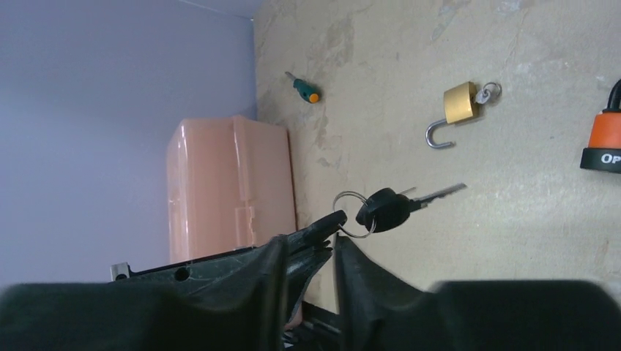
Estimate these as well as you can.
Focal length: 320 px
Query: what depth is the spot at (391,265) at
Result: 0.428 meters.
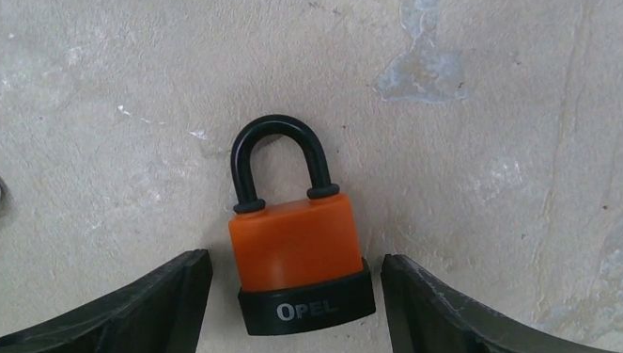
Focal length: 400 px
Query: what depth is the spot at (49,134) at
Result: 0.144 meters.
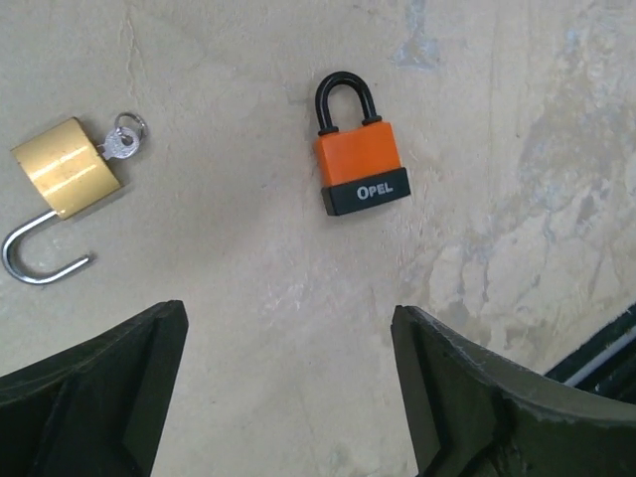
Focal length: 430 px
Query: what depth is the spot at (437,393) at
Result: 0.099 meters.
